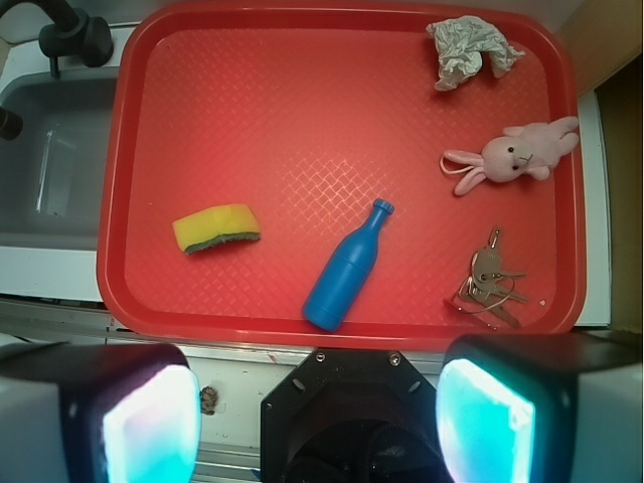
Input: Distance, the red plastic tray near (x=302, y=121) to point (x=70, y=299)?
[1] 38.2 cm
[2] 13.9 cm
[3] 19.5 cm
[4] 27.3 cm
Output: 4
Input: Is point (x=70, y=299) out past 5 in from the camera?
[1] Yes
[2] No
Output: 1
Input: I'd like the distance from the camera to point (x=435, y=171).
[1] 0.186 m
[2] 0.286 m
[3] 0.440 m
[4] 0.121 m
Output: 2
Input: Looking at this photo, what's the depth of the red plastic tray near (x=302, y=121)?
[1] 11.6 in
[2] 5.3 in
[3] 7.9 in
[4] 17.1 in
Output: 1
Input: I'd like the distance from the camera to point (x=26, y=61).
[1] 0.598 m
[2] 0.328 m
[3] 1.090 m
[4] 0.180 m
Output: 2
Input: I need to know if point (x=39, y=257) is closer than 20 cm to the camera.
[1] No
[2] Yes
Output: 1
